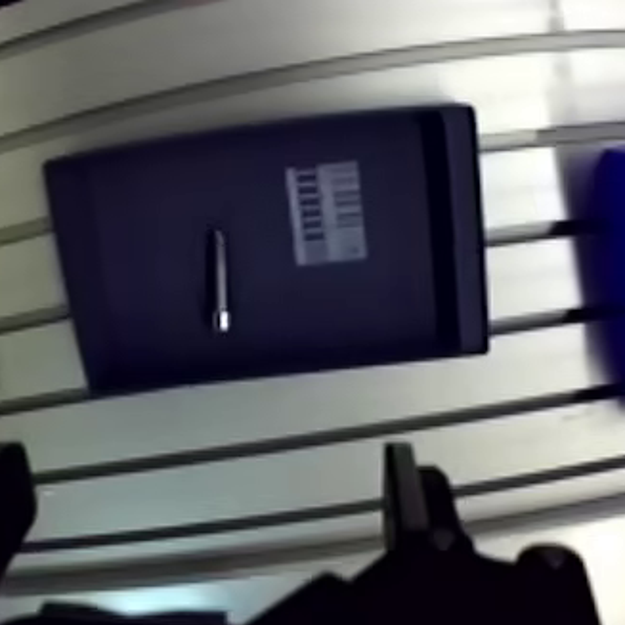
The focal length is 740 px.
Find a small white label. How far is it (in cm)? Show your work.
Location: (325, 205)
Edge pixels: (322, 165), (331, 262)
Size in the image = sqrt((331 - 322)^2 + (262 - 165)^2) = 97 px
Real size ≈ 5.0 cm
Distance from the camera = focal length * real size / size in the image = 740 * 5.0 / 97 = 38.1 cm
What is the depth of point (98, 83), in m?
0.339
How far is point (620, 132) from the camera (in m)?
0.357
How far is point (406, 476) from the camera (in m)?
0.147
